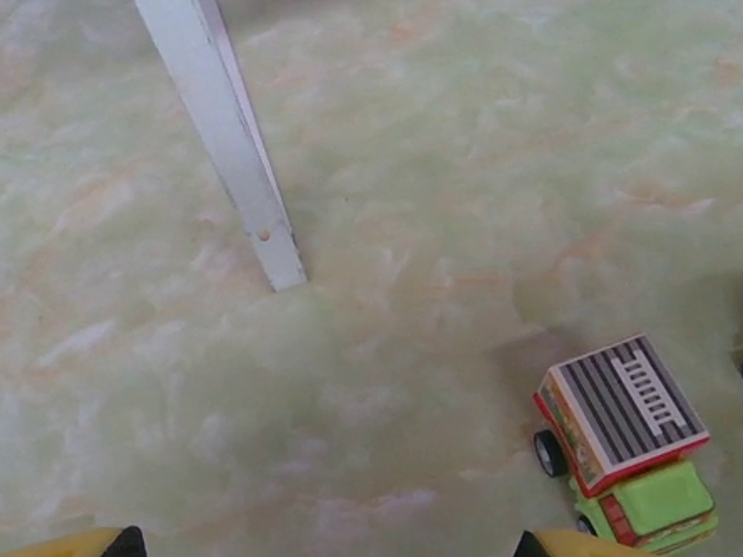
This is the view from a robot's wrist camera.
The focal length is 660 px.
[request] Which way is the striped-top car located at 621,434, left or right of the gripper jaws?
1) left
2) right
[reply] 2
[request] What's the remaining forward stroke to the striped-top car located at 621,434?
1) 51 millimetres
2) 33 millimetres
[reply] 1
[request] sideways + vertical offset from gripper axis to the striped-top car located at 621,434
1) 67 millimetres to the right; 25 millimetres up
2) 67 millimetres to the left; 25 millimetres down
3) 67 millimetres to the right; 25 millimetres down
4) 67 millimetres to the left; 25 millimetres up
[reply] 3
